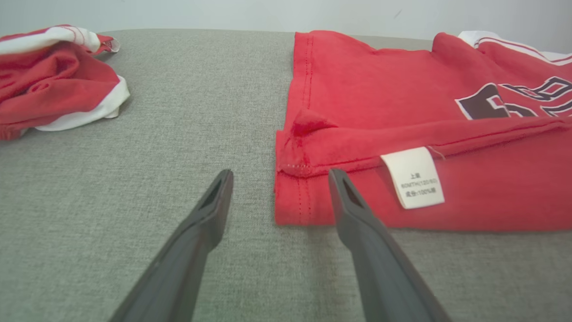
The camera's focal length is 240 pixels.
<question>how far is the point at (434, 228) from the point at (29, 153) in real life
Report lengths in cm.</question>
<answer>27 centimeters</answer>
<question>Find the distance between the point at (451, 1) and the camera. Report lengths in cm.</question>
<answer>49 centimeters</answer>
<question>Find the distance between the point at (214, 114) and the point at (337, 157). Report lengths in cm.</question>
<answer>10 centimeters</answer>
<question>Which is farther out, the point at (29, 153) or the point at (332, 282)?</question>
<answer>The point at (29, 153)</answer>
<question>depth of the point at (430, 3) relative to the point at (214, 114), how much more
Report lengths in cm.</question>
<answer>31 centimeters</answer>
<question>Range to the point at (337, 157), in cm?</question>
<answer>14 centimeters</answer>
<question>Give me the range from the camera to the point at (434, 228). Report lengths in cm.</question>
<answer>13 centimeters</answer>
